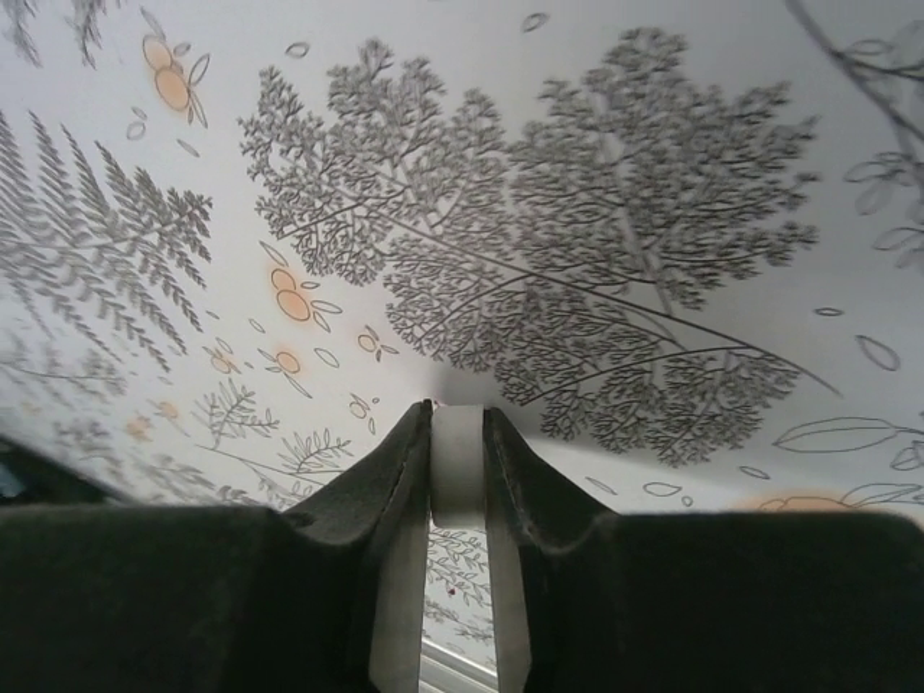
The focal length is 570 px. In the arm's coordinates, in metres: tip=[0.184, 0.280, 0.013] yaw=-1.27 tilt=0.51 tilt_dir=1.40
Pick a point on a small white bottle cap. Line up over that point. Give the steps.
Small white bottle cap: pixel (458, 468)
Where the gripper would land: (464, 408)
Gap right in the image ≈ 0.010 m
Gap up in the image ≈ 0.004 m
Image right, in the arm's axes = (cos(yaw), sin(yaw)) = (cos(-1.27), sin(-1.27)) = (0.296, -0.955)
Image up, in the arm's axes = (-sin(yaw), cos(yaw)) = (0.955, 0.296)
Move = gap right × image right + gap up × image up = 0.010 × (0.296, -0.955) + 0.004 × (0.955, 0.296) = (0.007, -0.008) m
Goal = tip + move = (0.184, 0.280) + (0.007, -0.008) = (0.191, 0.272) m
Distance to move = √(0.007² + (-0.008)²) = 0.011 m
Lined up before moving (within 0.02 m)? 0.011 < 0.02, so yes
